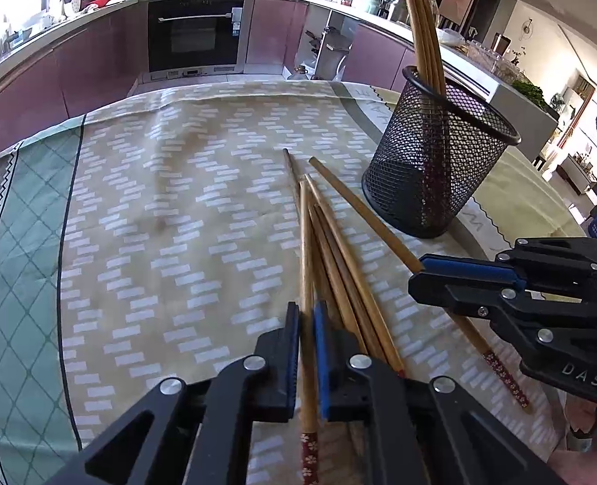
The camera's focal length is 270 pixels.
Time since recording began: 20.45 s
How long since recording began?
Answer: It has been 20.45 s since recording began.
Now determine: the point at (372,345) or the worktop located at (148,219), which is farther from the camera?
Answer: the worktop located at (148,219)
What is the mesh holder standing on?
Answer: The cloth-covered table
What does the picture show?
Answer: Black grippers are working with wooden chopsticks on a patterned tablecloth in a kitchen, with a black mesh cup nearby.
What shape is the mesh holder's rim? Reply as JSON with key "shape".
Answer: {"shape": "round"}
